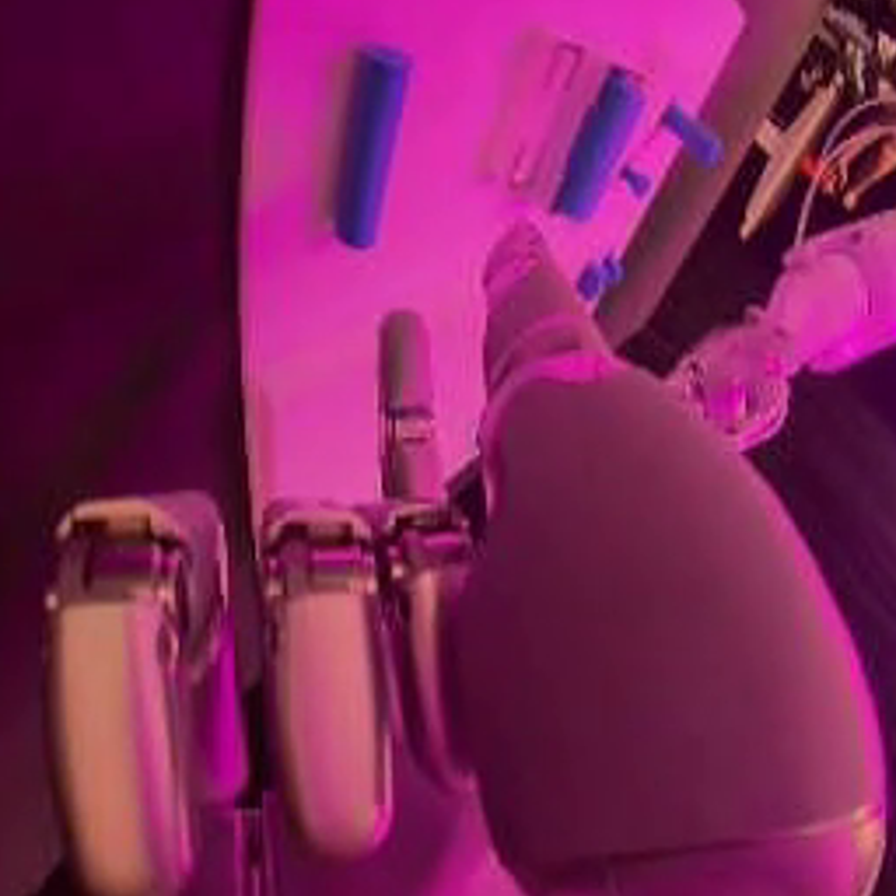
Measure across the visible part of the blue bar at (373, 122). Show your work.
Actual span ≈ 4.9 cm
Opposite edges: (351, 247), (386, 50)
Apparent span = √((386 - 351)² + (247 - 50)²) = 200 px
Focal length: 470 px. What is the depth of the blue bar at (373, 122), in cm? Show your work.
Distance from the camera = focal length · actual span / apparent span = 470 · 4.9 / 200 = 11.5 cm
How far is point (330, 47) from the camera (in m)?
0.10
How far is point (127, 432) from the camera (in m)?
0.12
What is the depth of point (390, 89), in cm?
10.8
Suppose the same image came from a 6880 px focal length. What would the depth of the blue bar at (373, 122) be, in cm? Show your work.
Distance from the camera = focal length · actual span / apparent span = 6880 · 4.9 / 200 = 168.6 cm
